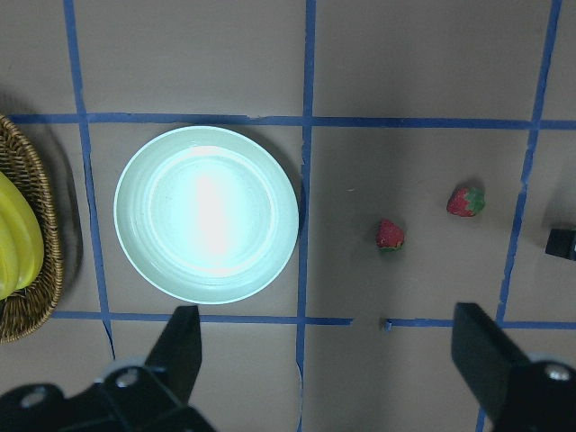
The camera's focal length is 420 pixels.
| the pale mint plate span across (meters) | 0.196 |
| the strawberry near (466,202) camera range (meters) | 0.435 |
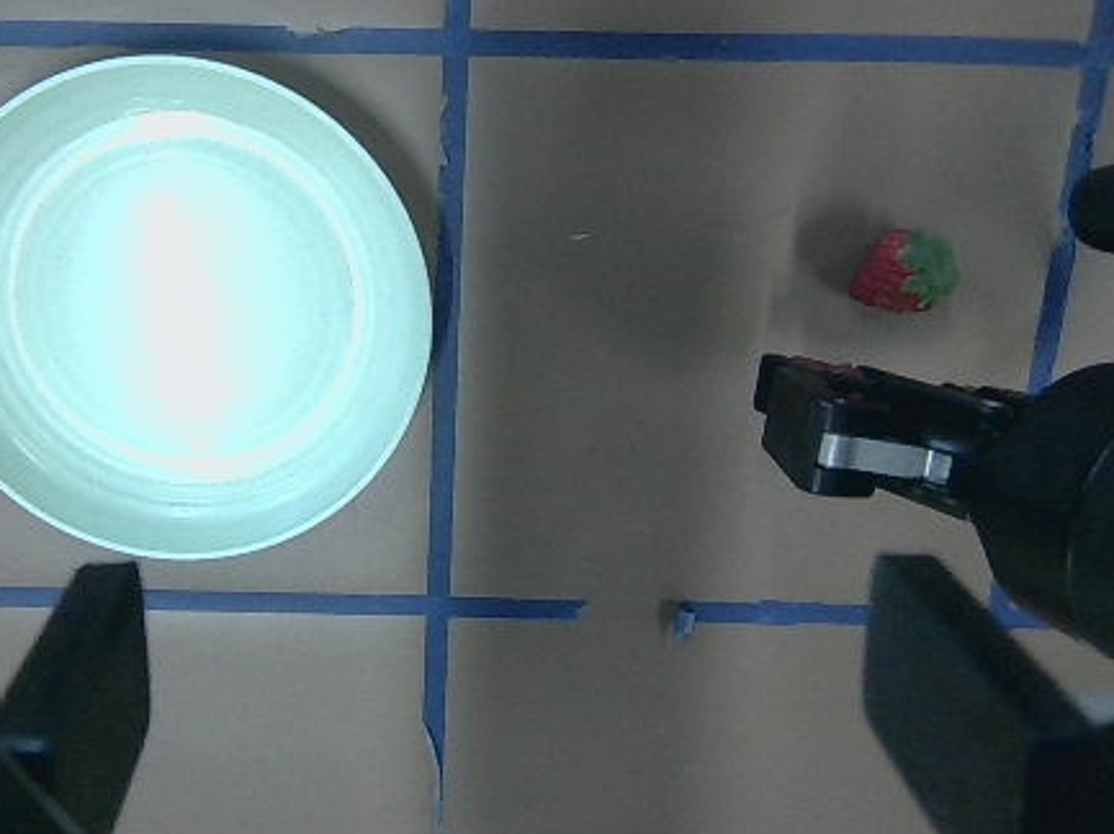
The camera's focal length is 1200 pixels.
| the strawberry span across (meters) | 0.031 |
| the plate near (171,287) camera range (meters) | 0.469 |
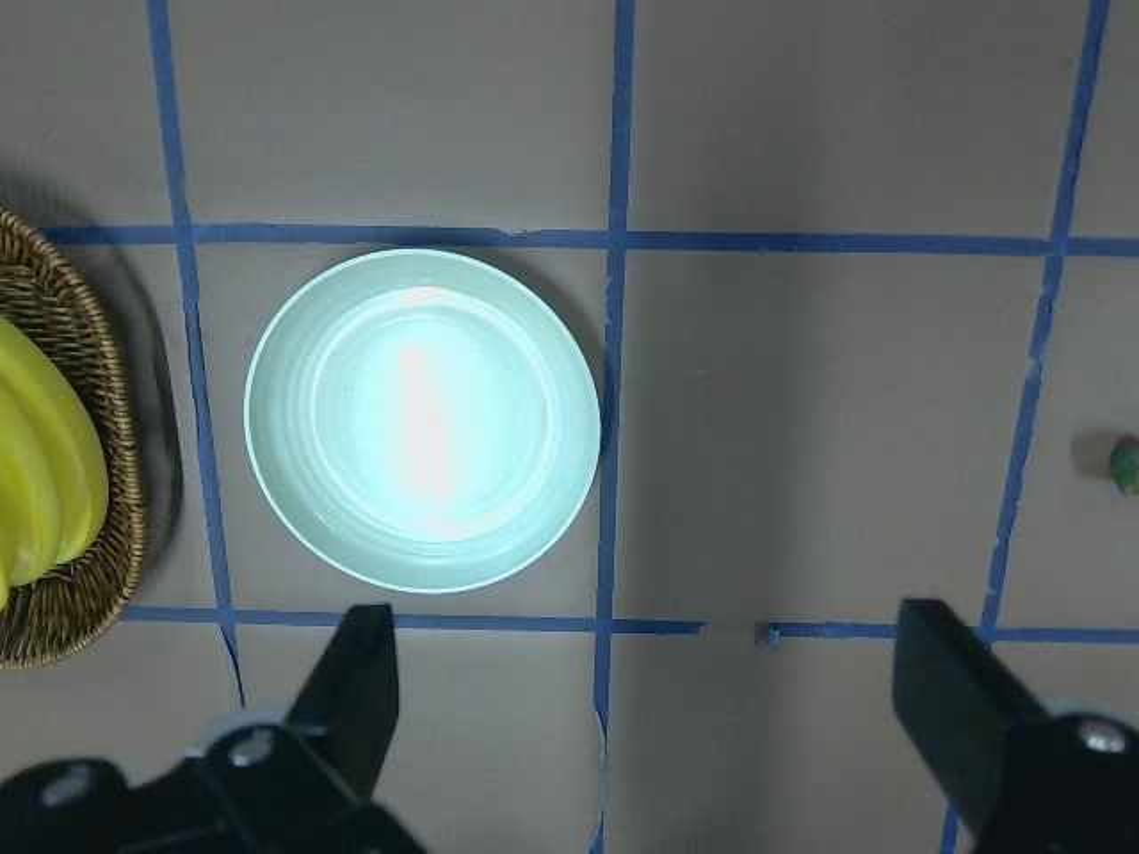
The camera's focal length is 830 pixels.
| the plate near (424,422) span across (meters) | 0.196 |
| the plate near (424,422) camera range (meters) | 0.477 |
